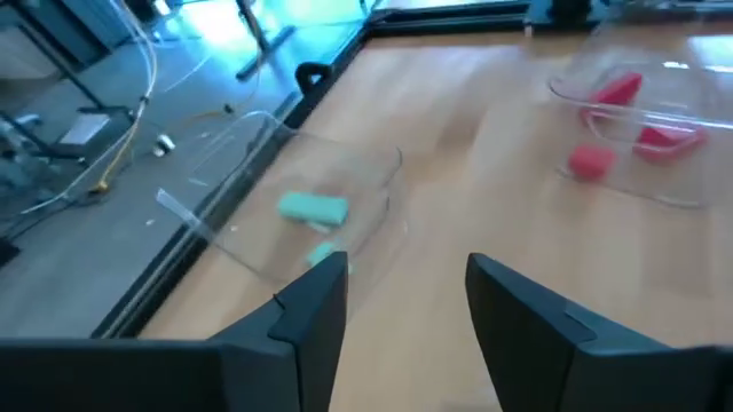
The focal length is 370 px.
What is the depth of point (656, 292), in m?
0.318
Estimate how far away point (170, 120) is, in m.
2.602
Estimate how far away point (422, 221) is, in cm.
43.0
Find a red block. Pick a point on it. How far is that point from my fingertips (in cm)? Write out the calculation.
Where the fingertips would meet: at (404, 274), depth ~ 11.0 cm
Red block: at (591, 159), depth ~ 40.6 cm
Ahead = object depth - fingertip depth = 40.6 - 11.0 = 29.6 cm
Right of the fingertips ~ 23.5 cm
Down from the fingertips ~ -7.4 cm
Straight-line distance = sqrt(ahead**2 + right**2 + down**2) = sqrt(29.6**2 + 23.5**2 + (-7.4)**2) = 38.5 cm
